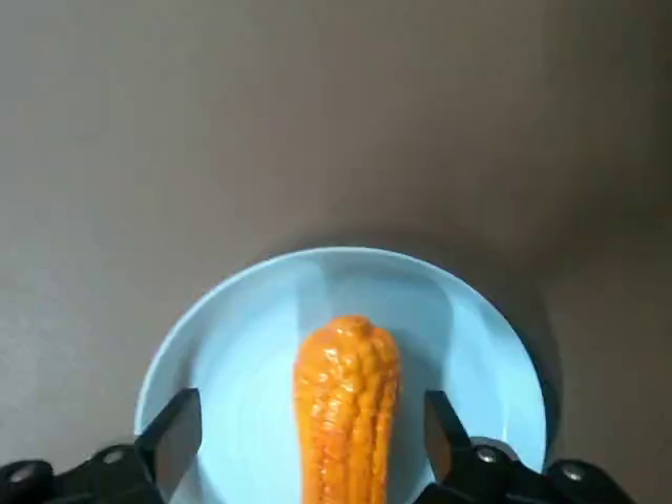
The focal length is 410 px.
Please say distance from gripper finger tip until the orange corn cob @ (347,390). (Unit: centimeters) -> Measured at the fingertips, my distance to the orange corn cob @ (347,390) is 1.3 centimeters.
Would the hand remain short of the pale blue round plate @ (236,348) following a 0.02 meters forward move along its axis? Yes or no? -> yes
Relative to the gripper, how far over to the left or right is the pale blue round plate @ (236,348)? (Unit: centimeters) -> The TCP must translate sideways to align with the pale blue round plate @ (236,348), by 3.9 centimeters left.
